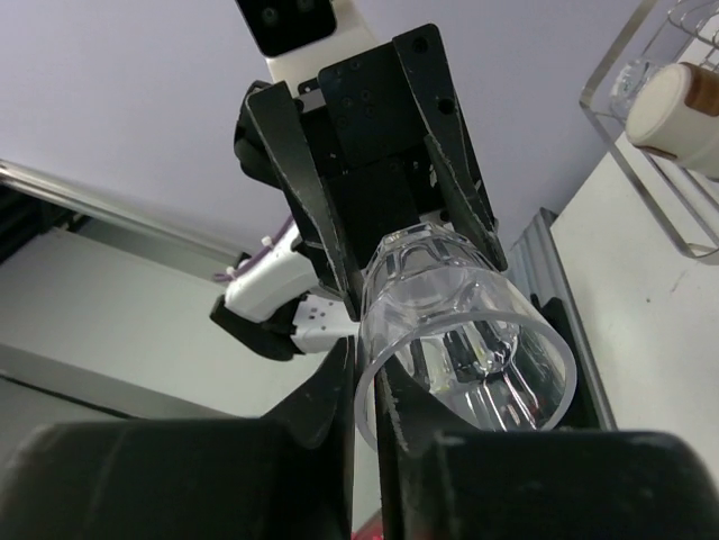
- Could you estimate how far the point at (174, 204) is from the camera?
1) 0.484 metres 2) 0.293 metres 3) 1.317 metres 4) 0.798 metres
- 4
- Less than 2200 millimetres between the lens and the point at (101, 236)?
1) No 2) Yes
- 1
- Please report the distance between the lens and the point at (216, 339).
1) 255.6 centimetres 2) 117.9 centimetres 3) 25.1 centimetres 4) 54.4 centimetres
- 1
